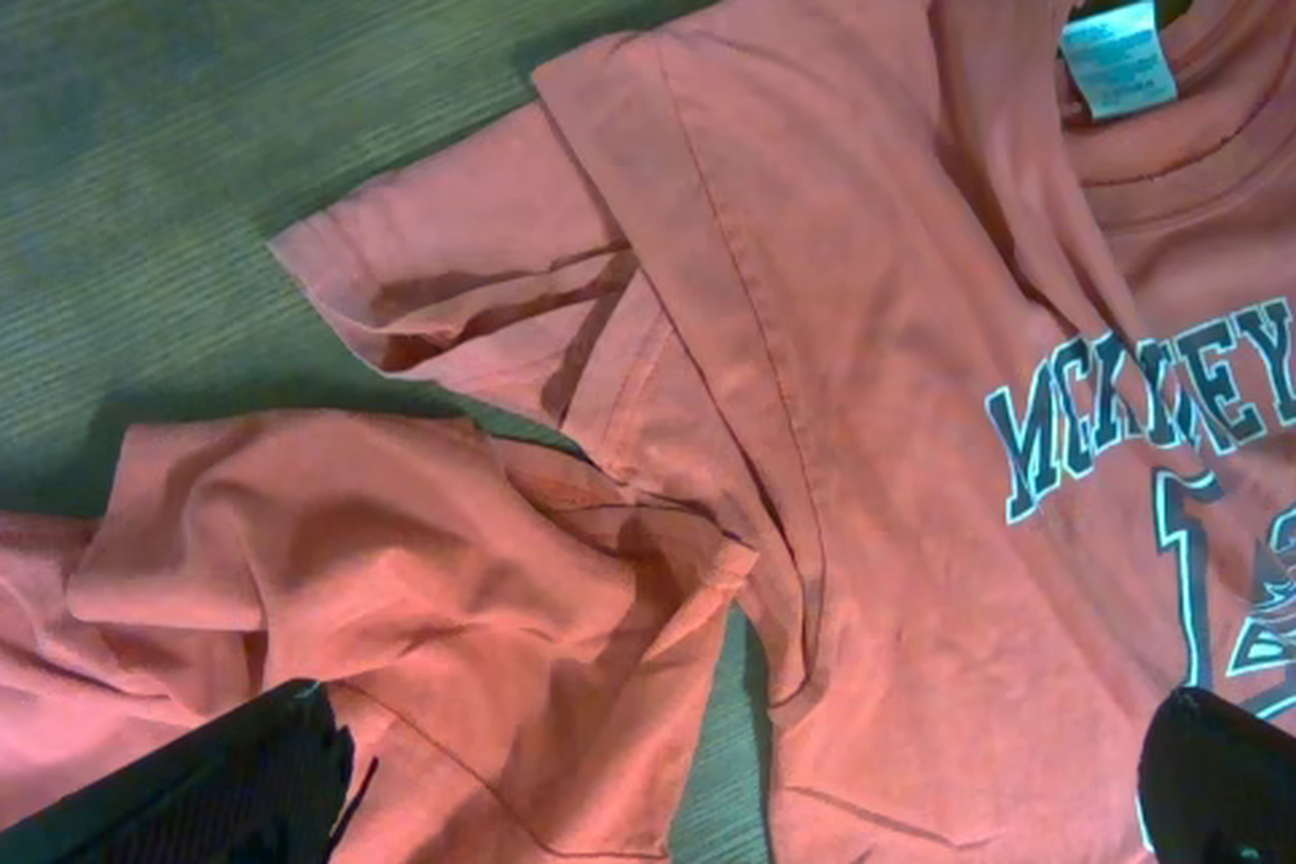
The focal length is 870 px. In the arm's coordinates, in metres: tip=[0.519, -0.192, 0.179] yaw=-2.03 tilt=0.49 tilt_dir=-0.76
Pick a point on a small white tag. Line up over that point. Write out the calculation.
Small white tag: at (1109, 41)
Where the gripper would land: (652, 543)
Gap right in the picture: about 0.153 m
Gap up in the picture: about 0.168 m
Picture right, in the arm's axes = (cos(yaw), sin(yaw)) = (cos(-2.03), sin(-2.03)) = (-0.443, -0.896)
Picture up, in the arm's axes = (-sin(yaw), cos(yaw)) = (0.896, -0.443)
Move = gap right * picture right + gap up * picture up = 0.153 * (-0.443, -0.896) + 0.168 * (0.896, -0.443) = (0.083, -0.212) m
New position = tip + move = (0.519, -0.192) + (0.083, -0.212) = (0.602, -0.404) m
Distance to move = sqrt(0.083^2 + (-0.212)^2) = 0.228 m
Lined up before moving (within 0.02 m)? 0.228 >= 0.02, so no
